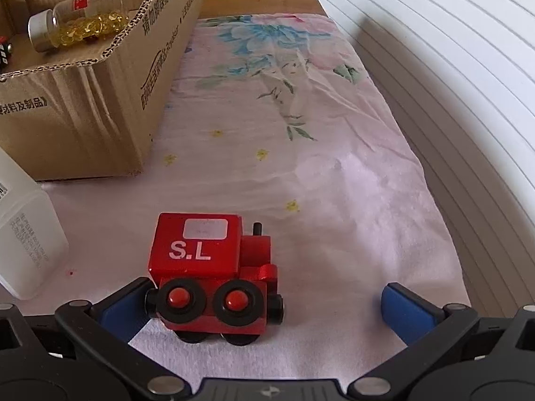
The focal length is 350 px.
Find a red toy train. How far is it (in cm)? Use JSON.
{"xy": [212, 274], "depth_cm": 12.4}
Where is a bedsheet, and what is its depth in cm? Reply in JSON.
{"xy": [277, 130], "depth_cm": 21.2}
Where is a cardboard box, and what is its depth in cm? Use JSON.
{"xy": [77, 111], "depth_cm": 14.1}
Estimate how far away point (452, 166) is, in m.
0.352
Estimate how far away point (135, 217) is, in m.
0.174
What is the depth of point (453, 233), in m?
0.374
